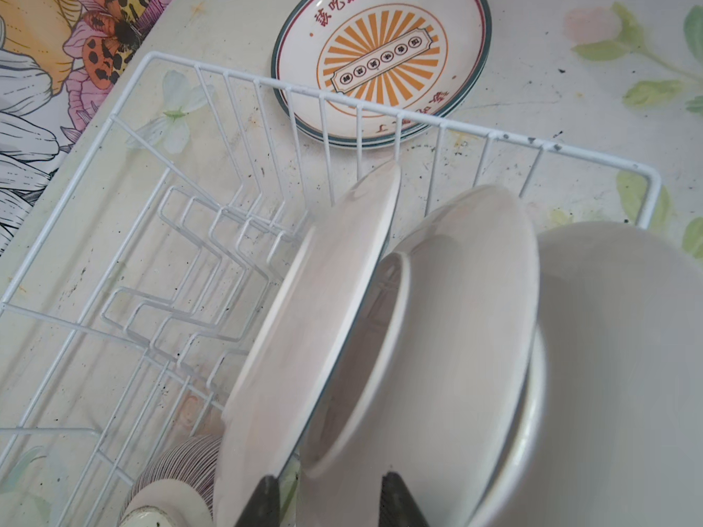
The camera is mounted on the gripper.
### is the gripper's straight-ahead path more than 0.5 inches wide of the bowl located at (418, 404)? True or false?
True.

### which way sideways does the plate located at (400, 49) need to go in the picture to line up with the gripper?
Left.

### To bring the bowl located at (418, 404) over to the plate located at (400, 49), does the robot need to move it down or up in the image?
Up.

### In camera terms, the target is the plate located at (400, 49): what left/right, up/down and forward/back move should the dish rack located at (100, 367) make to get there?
Right by 11.3 inches, up by 11.1 inches and back by 0.4 inches.

